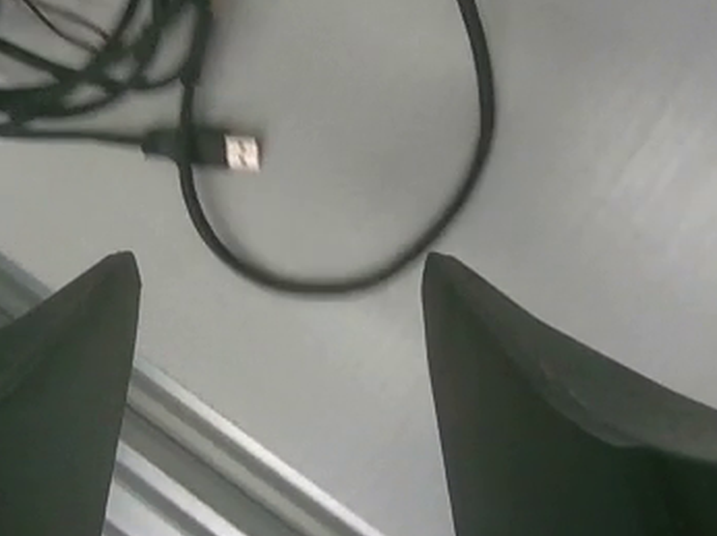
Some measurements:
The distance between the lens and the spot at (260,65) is 31.6 centimeters.
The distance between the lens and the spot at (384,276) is 32.7 centimeters.
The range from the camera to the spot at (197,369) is 35.7 centimeters.
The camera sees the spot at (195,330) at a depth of 35.1 centimeters.
